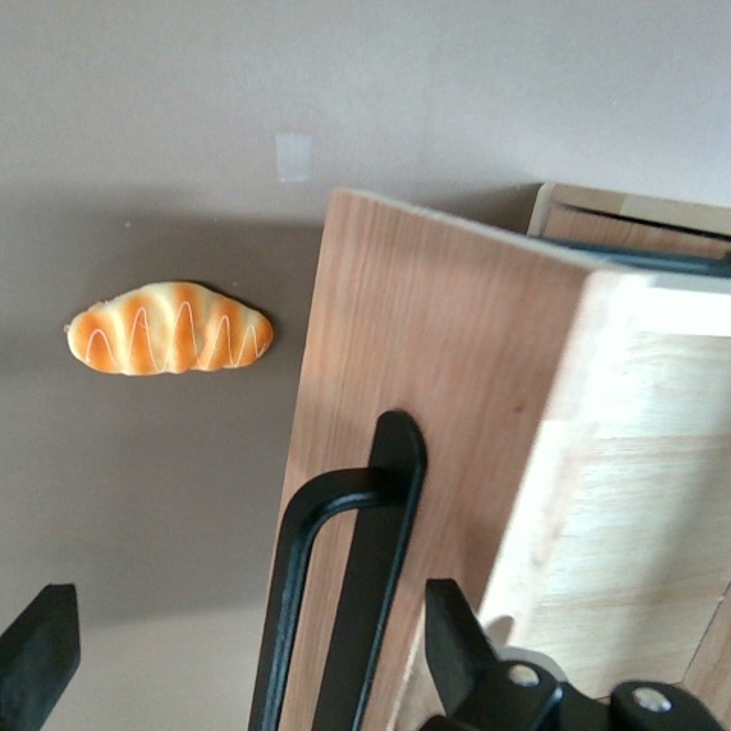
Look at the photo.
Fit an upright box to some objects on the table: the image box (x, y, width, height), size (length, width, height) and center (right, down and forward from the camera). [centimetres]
- toy bread: [67, 282, 206, 93]; [13.3, 5.6, 3.8]; [-12.8, -2.8, 38.4] cm

